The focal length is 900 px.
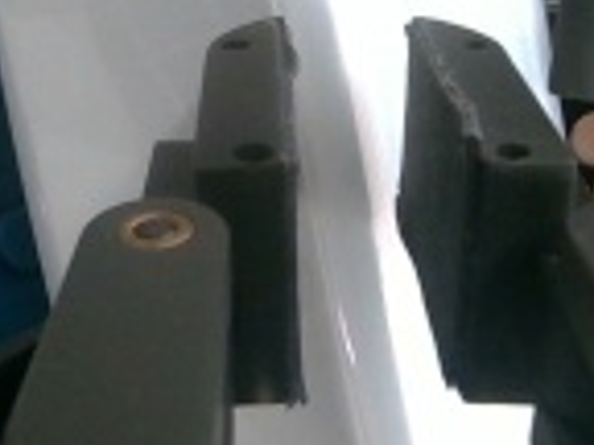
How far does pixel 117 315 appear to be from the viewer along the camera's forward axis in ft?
0.214

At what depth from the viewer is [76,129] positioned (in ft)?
0.500

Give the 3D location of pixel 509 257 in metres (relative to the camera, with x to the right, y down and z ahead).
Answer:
(0.019, 0.003, 0.081)

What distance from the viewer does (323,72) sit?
0.376 ft

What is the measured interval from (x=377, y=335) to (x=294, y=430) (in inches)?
0.92

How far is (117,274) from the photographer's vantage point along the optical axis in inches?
2.76

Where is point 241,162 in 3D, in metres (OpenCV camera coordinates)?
(-0.005, -0.006, 0.082)

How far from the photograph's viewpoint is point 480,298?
0.274 feet

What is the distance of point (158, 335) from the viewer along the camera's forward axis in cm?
6.4

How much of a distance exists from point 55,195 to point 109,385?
0.105 meters

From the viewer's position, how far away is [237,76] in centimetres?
9.8

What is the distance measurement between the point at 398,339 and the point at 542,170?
0.049 metres

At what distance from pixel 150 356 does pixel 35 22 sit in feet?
0.347

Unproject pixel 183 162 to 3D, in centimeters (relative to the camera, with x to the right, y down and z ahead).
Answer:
(-1.2, -0.6, 9.3)

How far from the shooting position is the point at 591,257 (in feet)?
0.226

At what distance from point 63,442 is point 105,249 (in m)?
0.021

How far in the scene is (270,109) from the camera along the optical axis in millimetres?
90
